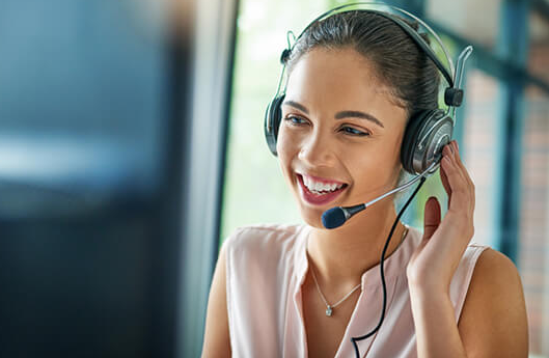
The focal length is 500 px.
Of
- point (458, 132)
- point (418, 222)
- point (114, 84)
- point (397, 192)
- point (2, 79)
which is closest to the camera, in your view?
point (397, 192)

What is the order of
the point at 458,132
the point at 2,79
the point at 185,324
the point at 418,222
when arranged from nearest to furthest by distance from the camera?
the point at 2,79, the point at 185,324, the point at 418,222, the point at 458,132

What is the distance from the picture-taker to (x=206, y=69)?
1.93 metres

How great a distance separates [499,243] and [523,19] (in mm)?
1337

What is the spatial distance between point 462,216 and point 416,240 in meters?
0.17

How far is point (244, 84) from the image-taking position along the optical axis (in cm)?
211

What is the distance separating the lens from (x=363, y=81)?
0.87 m

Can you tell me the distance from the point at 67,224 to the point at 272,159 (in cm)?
107

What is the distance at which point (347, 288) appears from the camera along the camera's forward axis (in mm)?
1025

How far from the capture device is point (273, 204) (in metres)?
2.29

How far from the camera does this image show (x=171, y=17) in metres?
1.79

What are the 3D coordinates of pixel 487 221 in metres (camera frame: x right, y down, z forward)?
(1.34, 0.27, 3.18)

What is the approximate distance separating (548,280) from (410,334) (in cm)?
198

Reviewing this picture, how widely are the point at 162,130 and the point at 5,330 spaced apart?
0.82m

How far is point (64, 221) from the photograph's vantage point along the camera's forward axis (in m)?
1.40

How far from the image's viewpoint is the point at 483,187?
314 centimetres

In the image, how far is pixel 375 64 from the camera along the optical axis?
878 millimetres

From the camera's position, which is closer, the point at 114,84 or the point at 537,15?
the point at 114,84

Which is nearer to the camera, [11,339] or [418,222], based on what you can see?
[11,339]

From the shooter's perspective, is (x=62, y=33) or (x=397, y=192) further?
(x=62, y=33)

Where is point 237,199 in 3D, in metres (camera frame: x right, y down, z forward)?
(-0.16, 0.09, 2.16)

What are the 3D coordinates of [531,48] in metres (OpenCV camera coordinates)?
(1.41, -0.72, 2.78)

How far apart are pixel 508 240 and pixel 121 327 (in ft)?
8.02
